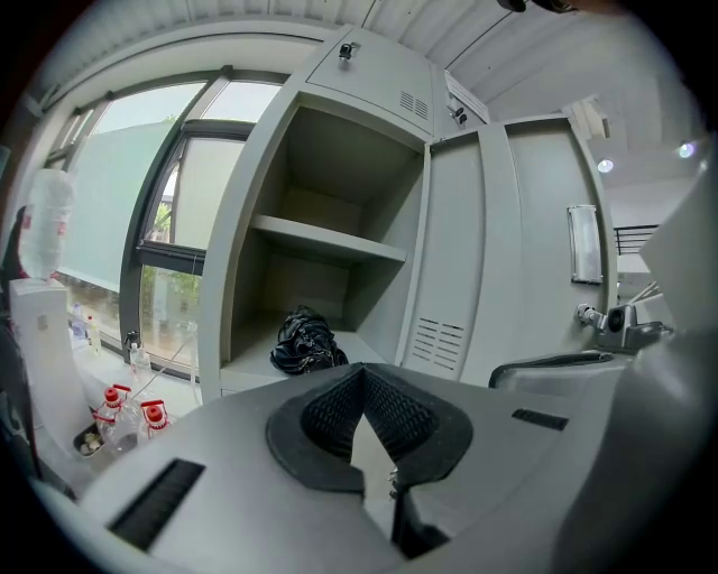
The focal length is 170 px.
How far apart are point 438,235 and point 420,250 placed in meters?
0.038

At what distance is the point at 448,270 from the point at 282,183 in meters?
0.466

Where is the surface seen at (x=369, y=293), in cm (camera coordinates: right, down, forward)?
(2.6, 2.0, 43.3)

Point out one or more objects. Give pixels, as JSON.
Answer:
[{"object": "latch handle", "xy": [591, 316]}]

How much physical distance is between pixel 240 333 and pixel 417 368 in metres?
0.328

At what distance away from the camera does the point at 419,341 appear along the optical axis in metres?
0.245

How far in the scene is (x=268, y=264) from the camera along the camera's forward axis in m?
0.518

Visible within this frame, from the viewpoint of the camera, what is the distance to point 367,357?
316mm

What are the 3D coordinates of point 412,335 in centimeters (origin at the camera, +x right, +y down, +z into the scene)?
(8.3, 7.9, 25.3)

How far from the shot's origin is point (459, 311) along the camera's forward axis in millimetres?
203

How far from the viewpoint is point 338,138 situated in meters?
0.281

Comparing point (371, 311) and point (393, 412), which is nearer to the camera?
point (393, 412)

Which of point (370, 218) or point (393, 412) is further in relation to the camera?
point (370, 218)

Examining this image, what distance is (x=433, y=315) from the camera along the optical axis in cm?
23.3

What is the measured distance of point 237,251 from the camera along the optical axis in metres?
0.178

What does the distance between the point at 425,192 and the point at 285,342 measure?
0.310 m

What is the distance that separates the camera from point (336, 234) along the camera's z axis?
0.264 meters

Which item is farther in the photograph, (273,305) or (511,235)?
(273,305)
